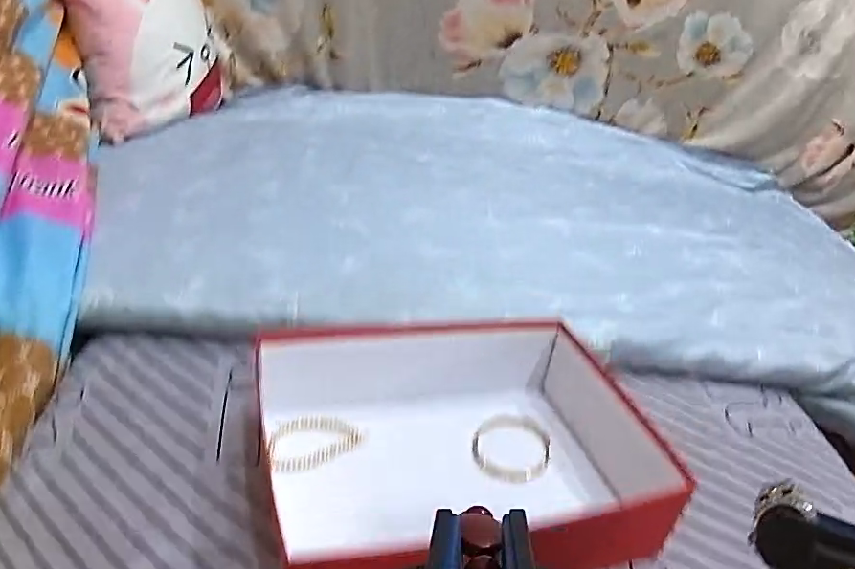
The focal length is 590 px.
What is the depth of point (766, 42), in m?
1.009
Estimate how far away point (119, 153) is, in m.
0.686
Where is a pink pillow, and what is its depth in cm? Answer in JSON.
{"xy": [151, 51], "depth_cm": 71.5}
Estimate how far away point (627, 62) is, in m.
1.074
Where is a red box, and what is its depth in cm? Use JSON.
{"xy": [353, 517], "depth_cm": 33.8}
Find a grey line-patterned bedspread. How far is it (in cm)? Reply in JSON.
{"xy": [124, 552], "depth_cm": 27.7}
